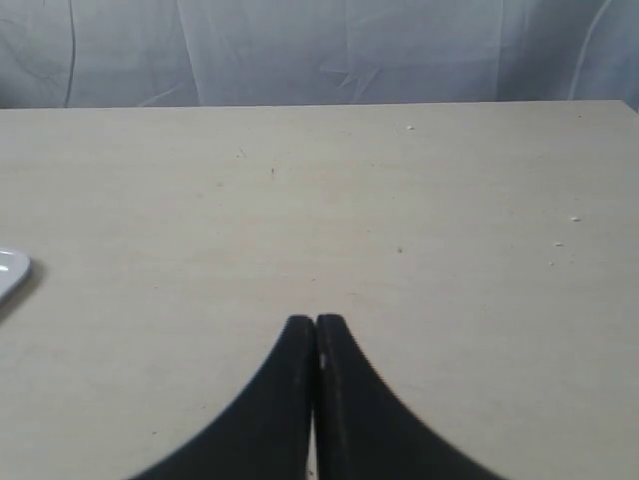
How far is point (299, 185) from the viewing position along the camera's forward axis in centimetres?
50.7

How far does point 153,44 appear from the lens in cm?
75.9

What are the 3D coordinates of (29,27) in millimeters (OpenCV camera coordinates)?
(-444, -293, 763)

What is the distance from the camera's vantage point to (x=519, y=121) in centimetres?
61.2

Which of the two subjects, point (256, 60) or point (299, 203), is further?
point (256, 60)

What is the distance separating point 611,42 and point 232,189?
22.79 inches

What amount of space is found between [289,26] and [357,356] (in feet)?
2.32

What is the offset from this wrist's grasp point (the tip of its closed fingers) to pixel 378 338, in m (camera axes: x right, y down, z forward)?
(0.042, 0.050, 0.219)

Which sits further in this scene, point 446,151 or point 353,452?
point 446,151

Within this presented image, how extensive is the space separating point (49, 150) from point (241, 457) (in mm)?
624

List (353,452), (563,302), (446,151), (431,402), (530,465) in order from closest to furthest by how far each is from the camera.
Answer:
(353,452) → (530,465) → (431,402) → (563,302) → (446,151)

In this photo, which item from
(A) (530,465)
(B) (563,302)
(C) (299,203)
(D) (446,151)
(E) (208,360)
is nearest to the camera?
(A) (530,465)

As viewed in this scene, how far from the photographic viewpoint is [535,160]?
0.53 metres

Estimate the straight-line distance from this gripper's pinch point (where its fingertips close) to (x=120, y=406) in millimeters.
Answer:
235

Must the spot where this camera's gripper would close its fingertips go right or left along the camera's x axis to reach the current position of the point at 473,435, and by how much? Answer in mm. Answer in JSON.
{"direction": "right", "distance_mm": 88}

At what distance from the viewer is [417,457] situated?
0.06m

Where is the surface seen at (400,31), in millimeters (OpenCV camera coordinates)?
(120, -272, 719)

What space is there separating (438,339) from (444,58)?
521mm

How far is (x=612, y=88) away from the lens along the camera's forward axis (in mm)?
731

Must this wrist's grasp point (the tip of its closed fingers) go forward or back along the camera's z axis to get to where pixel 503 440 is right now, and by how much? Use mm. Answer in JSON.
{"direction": "forward", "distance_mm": 157}

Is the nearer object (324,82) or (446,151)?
(446,151)

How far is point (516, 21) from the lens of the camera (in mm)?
697

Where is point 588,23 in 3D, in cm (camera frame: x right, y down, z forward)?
(37.4, -27.0, 68.8)

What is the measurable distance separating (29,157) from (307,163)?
32.7 cm

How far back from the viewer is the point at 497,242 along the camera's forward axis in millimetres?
420

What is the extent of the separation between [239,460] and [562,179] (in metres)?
0.51

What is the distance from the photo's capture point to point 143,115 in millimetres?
669
